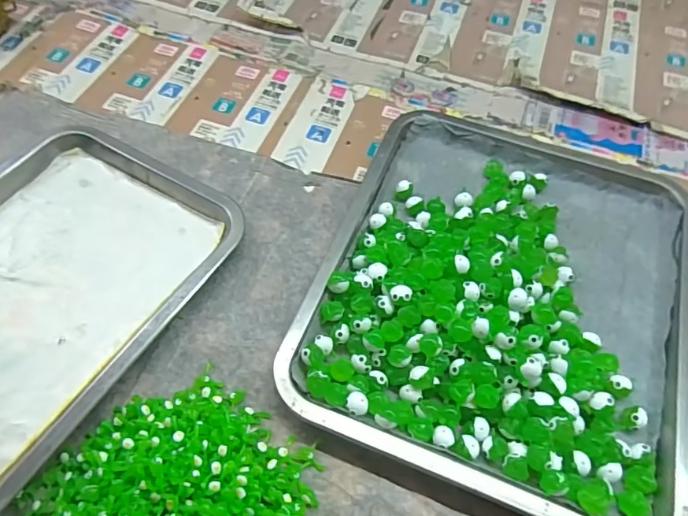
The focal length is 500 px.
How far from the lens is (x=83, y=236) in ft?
1.255

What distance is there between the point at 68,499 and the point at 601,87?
23.42 inches

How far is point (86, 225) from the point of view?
388 mm

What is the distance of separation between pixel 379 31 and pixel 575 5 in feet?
0.802

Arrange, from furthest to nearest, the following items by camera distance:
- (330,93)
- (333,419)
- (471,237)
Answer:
(330,93), (471,237), (333,419)

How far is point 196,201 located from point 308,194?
0.095 meters

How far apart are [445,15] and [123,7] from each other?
0.368 metres

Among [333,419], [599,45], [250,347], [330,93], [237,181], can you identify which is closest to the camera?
[333,419]

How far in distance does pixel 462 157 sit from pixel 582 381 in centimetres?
22.6

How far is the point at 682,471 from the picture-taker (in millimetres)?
305

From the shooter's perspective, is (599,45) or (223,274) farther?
(599,45)

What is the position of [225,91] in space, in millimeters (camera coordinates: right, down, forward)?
(-120, -165, 500)

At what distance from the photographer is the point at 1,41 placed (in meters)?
0.517

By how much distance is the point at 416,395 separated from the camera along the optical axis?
1.069 ft

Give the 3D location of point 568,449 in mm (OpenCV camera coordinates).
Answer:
(140, 121, 314)

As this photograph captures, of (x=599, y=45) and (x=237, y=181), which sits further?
(x=599, y=45)

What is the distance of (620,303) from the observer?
39.3 cm

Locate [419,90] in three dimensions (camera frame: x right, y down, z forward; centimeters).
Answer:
(7.6, -16.9, 52.2)

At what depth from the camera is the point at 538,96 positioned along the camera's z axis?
1.721 ft

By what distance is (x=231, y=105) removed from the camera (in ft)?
1.607

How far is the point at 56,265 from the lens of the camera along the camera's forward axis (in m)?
0.367

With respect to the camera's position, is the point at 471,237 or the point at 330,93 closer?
the point at 471,237

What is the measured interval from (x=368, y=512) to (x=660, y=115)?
0.478 metres
